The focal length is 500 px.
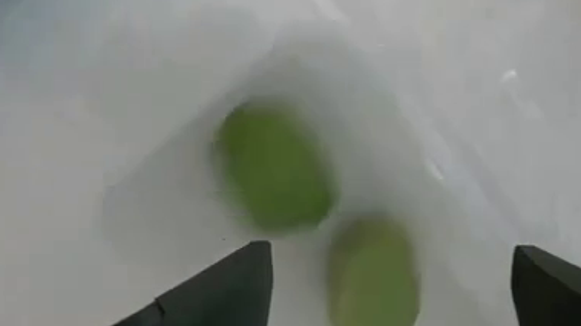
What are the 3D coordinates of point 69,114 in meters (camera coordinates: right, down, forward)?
(-0.085, -0.019, 0.206)

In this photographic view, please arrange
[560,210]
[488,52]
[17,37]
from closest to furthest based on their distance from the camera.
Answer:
[17,37] → [488,52] → [560,210]

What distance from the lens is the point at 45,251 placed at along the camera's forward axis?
0.711ft

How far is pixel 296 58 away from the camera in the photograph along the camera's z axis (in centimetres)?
21.2

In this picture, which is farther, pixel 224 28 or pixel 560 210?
pixel 560 210

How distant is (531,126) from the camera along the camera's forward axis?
233mm

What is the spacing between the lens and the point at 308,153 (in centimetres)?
19.3

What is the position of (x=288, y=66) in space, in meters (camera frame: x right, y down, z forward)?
(0.000, -0.041, 0.212)

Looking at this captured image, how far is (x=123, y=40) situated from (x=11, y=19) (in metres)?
0.038

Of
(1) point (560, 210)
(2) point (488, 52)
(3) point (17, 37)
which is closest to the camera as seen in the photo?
(3) point (17, 37)

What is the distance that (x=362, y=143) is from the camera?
22.4 cm

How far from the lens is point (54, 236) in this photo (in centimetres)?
21.6

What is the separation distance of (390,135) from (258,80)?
2.52 inches

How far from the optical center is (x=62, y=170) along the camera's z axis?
0.689ft

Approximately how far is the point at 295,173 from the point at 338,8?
0.074m

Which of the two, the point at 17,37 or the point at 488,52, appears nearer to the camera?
the point at 17,37

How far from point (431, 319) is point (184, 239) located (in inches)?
5.17

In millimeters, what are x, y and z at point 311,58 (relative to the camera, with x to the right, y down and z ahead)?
(10, -44, 212)

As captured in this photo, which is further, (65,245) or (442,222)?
(442,222)

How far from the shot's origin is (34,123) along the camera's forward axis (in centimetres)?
20.5

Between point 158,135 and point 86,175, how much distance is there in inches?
1.29

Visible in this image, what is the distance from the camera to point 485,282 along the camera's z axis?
25.0cm

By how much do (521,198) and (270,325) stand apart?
0.141 metres
